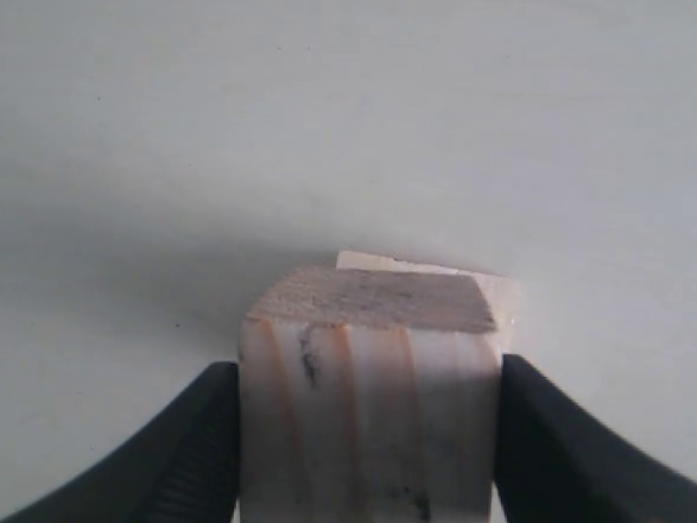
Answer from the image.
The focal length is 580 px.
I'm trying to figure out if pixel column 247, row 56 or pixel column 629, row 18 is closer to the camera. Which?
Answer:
pixel column 629, row 18
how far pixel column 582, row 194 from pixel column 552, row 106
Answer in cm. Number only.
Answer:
5.1
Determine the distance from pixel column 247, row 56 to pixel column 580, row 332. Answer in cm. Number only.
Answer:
25.2
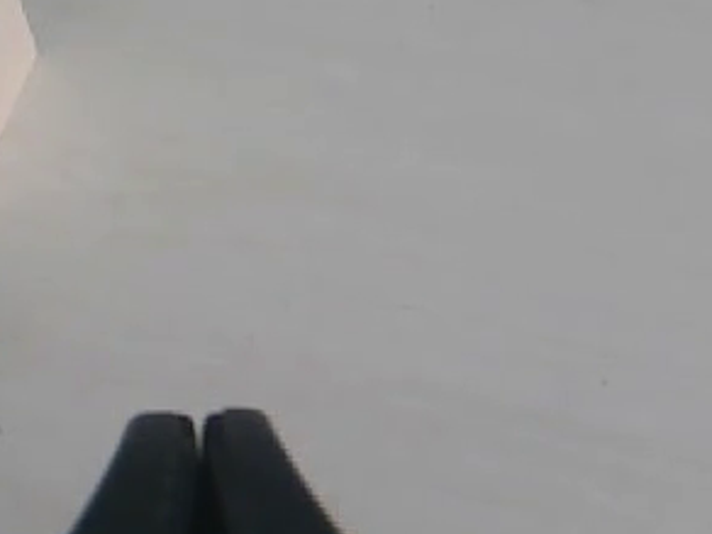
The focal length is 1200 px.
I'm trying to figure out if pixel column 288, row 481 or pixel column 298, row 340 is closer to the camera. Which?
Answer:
pixel column 288, row 481
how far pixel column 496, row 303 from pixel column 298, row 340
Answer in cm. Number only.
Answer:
6.8
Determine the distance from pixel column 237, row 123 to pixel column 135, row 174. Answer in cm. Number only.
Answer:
4.4
